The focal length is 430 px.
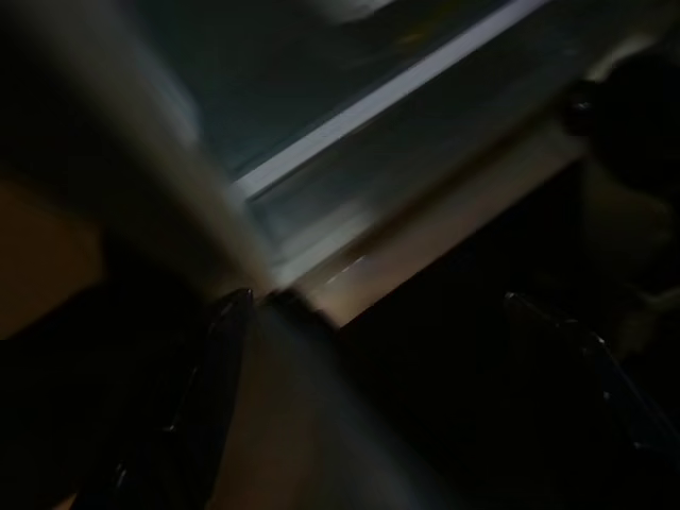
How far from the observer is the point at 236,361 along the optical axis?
0.099m

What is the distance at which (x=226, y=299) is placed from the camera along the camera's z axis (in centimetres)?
9.8

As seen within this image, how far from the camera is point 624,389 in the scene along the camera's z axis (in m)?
0.073

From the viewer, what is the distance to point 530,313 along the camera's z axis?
9.8cm

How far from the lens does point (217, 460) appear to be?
0.264 feet

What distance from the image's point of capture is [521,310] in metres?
0.103
